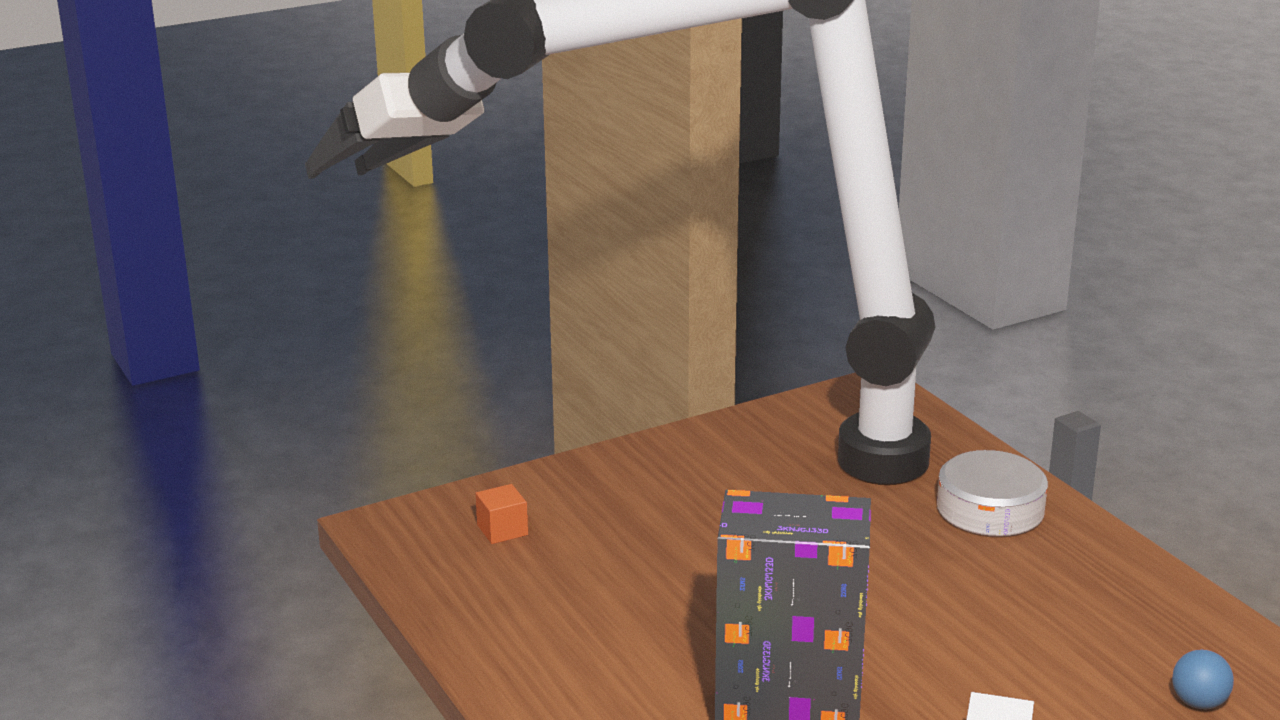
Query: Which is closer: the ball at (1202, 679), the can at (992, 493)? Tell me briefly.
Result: The ball, it seems.
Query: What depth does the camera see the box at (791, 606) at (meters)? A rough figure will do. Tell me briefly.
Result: The depth is 1.2 m.
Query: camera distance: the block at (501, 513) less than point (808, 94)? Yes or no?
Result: yes
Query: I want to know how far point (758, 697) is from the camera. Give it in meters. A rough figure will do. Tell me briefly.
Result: I'd estimate 1.2 m.
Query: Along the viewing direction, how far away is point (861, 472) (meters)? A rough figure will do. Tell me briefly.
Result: Its depth is about 1.5 m.
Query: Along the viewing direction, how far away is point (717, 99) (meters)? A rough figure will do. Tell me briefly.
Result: The camera is 2.4 m from point (717, 99).
